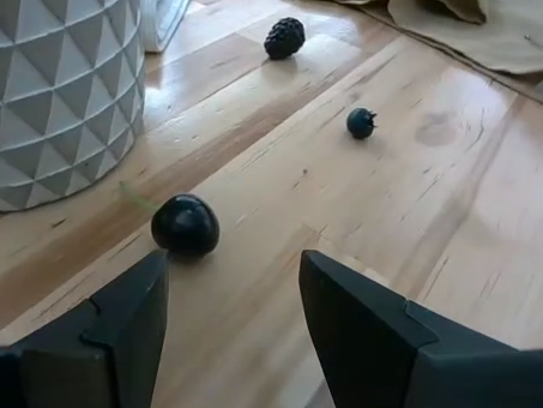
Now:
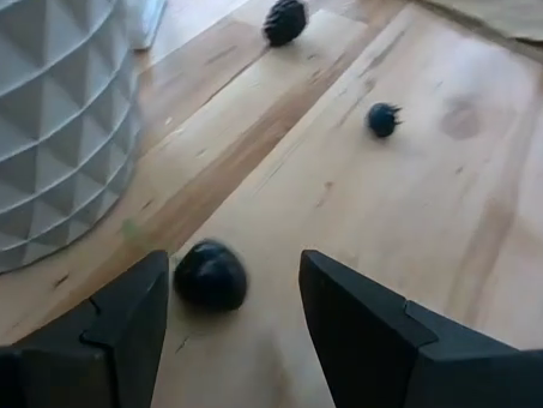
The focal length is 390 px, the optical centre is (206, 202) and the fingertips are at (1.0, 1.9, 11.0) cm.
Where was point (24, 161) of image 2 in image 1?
[41, 103]
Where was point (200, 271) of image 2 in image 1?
[177, 218]
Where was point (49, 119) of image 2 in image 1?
[64, 70]
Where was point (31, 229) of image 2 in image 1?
[38, 170]
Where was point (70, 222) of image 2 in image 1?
[72, 172]
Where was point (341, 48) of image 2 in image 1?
[333, 66]
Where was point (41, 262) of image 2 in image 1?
[42, 207]
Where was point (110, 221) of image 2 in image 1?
[108, 181]
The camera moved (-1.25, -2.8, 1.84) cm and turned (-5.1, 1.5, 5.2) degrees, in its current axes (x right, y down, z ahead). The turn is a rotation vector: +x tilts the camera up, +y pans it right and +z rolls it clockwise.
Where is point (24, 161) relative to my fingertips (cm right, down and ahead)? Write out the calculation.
Match in image 1: (41, 103)
Lens distortion: small
With the camera's turn undone = (41, 103) rotated by (5.1, -1.5, -5.2) degrees = (14, 80)
Parallax in y = 80 − 161 = -81 px
Pixels from centre = 80 − 202 = -122 px
Depth = (focal length × move down − pixels from centre × move ahead) / parallax = (390 × (-2.8) − (-122) × 1.84) / (-81) = (-1092 − (-224.48)) / (-81) = -867.52 / (-81) = 10.7 cm
Right of the camera = (x − centre x) × depth / focal length = (24 − 206) × 10.7 / 390 = -5.0 cm
Down from the camera = (y − centre y) × depth / focal length = (161 − 202) × 10.7 / 390 = -1.1 cm
From the fingertips = (right, down, depth) − fingertips = (-5.0, -1.1, 10.7) − (1.0, 1.9, 11.0) = (-6.0, -3.0, -0.3) cm
Between the fingers? no
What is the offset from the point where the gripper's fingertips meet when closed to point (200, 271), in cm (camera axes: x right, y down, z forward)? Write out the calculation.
Match in image 1: (177, 218)
Lens distortion: small
With the camera's turn undone = (177, 218) rotated by (5.1, -1.5, -5.2) degrees = (167, 186)
Parallax in y = 186 − 271 = -85 px
Pixels from centre = 186 − 202 = -16 px
Depth = (focal length × move down − pixels from centre × move ahead) / parallax = (390 × (-2.8) − (-16) × 1.84) / (-85) = (-1092 − (-29.44)) / (-85) = -1062.56 / (-85) = 12.5 cm
Right of the camera = (x − centre x) × depth / focal length = (200 − 206) × 12.5 / 390 = -0.2 cm
Down from the camera = (y − centre y) × depth / focal length = (271 − 202) × 12.5 / 390 = 2.2 cm
From the fingertips = (right, down, depth) − fingertips = (-0.2, 2.2, 12.5) − (1.0, 1.9, 11.0) = (-1.2, 0.3, 1.5) cm
Between the fingers? maybe
